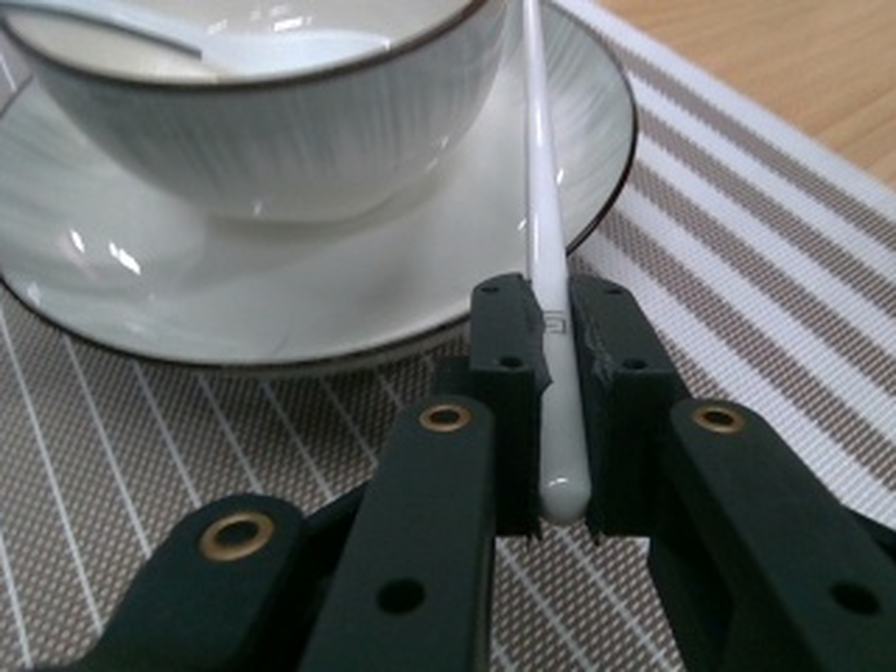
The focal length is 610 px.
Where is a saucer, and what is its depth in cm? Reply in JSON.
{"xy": [186, 287], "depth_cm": 16.7}
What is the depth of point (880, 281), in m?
0.178
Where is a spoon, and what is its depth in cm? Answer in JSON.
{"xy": [245, 54], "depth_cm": 16.1}
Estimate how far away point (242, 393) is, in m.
0.155
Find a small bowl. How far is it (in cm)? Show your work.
Pixel: (289, 147)
Edge pixels: (65, 110), (477, 110)
Span in pixels = 477 - 65 = 412 px
Physical span ≈ 8.7 cm
Distance = focal length * physical span / span in pixels = 610 * 8.7 / 412 = 12.9 cm
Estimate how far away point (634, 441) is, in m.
0.082
